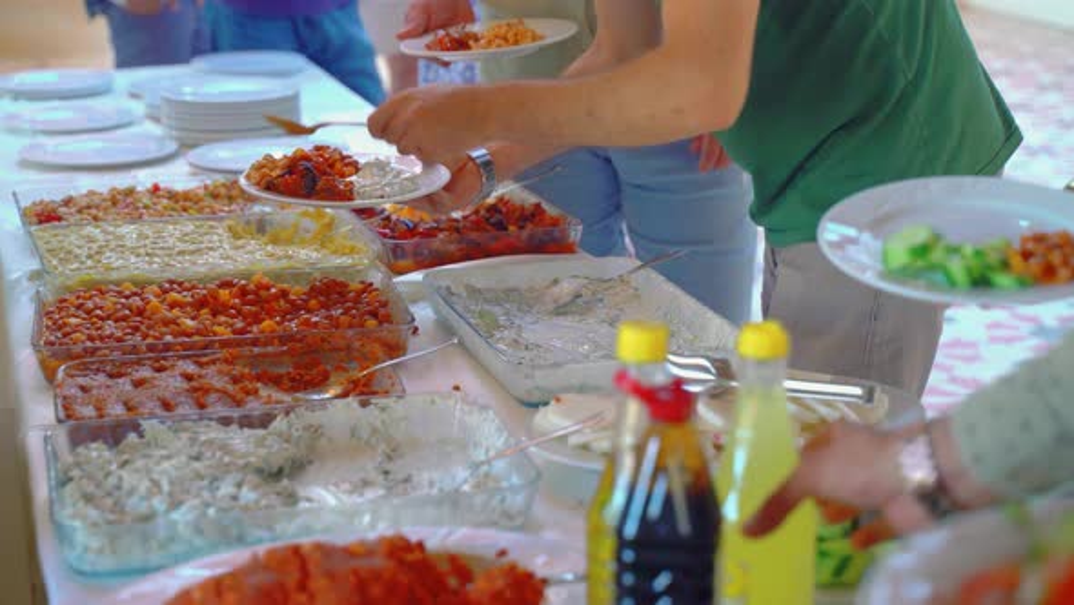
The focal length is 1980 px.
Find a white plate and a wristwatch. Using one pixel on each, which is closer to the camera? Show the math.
White plate: pixel (399, 161), depth ≈ 225.7 cm
Wristwatch: pixel (923, 476), depth ≈ 140.8 cm
Depths: 140.8 < 225.7
Closer: wristwatch
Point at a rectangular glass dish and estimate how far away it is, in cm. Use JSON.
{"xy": [275, 478], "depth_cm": 172.4}
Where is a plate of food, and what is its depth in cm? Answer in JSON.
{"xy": [341, 177], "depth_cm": 215.9}
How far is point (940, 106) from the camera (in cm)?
212.4
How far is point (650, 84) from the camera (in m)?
1.894
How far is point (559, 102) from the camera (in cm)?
195.5
